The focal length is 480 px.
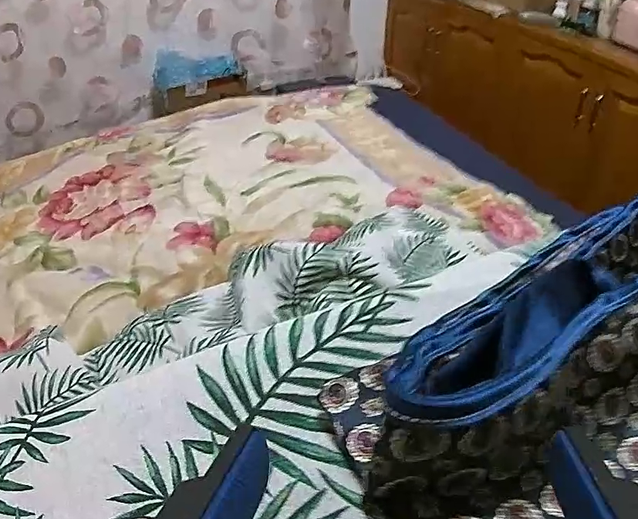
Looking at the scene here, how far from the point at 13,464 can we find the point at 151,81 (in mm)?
1799

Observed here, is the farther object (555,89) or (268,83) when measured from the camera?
(268,83)

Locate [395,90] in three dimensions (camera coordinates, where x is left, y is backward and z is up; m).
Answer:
(-0.215, -1.384, 0.518)

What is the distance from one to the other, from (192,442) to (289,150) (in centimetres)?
90.0

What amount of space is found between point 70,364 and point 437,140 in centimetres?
92.3

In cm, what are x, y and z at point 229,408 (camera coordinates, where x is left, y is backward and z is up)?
(4.1, -19.9, -6.3)

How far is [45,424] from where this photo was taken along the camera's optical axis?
0.631ft

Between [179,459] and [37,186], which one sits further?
[37,186]

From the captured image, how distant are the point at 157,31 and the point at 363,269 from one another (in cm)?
152.0

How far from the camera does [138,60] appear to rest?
64.53 inches

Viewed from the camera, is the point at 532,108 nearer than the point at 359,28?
Yes

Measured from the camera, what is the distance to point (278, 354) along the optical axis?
222mm

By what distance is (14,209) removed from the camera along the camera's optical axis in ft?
2.928

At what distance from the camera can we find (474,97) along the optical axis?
1632mm

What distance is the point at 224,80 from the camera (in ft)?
5.423

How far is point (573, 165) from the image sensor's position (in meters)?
1.318

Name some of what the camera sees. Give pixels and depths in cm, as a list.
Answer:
- small dark navy garment [636,415]: 15.3 cm
- palm-leaf cloth [127,461]: 18.0 cm

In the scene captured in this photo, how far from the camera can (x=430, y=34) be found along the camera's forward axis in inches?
68.30
